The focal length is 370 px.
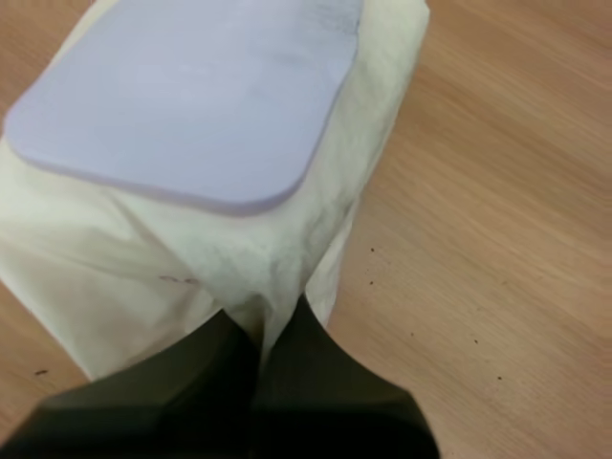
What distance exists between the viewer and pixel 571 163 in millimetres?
226

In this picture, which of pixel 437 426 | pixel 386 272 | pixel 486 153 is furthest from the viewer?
pixel 486 153

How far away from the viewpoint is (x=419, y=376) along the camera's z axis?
0.501 ft

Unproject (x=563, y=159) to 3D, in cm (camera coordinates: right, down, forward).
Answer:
(15.4, -4.2, 22.6)

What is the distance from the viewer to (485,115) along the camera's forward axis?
0.757ft

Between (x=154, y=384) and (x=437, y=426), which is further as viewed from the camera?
(x=437, y=426)

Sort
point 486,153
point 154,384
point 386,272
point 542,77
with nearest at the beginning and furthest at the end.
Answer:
point 154,384, point 386,272, point 486,153, point 542,77

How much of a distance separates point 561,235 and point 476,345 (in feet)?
0.29

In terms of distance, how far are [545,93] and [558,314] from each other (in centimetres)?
15.8

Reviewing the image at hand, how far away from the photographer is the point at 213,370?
70 mm

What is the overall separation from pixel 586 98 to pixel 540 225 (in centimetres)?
12.6

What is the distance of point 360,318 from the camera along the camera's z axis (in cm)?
15.9

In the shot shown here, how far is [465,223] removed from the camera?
192 millimetres

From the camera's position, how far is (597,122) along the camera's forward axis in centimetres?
24.7

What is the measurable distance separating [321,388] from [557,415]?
150 millimetres

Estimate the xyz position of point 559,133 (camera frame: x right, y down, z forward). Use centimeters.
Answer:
(15.8, -6.1, 23.6)

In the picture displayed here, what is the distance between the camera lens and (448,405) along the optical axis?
15.0 centimetres

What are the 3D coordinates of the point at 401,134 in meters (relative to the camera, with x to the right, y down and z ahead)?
(0.050, -0.053, 0.210)

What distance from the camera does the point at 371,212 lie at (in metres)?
0.18

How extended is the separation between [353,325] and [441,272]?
0.05 metres

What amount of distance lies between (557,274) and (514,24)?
0.20 m

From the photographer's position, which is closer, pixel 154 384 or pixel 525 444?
pixel 154 384

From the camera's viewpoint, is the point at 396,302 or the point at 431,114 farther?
the point at 431,114
